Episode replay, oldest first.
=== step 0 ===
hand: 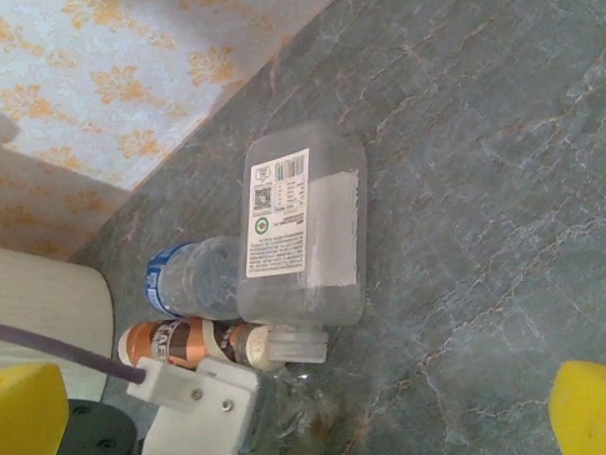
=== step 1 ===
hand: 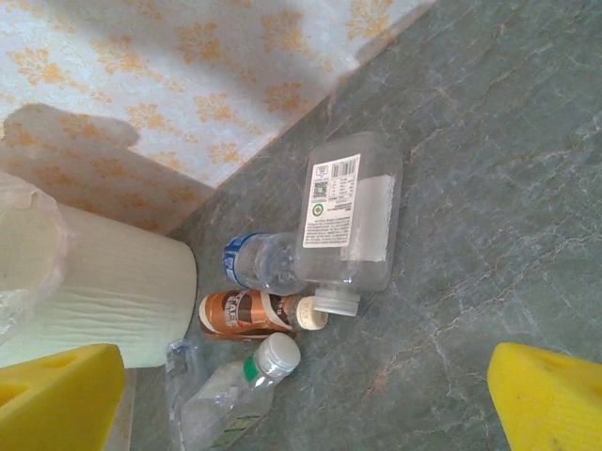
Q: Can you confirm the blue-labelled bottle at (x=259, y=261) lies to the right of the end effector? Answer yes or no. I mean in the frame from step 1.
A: No
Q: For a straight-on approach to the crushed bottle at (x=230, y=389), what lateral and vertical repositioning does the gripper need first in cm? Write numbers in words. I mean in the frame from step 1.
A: Eight centimetres to the left and twenty-four centimetres down
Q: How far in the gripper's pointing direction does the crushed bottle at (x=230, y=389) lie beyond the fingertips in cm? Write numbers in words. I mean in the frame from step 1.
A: Nineteen centimetres
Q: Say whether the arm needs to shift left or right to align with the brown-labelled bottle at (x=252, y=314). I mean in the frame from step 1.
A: Left
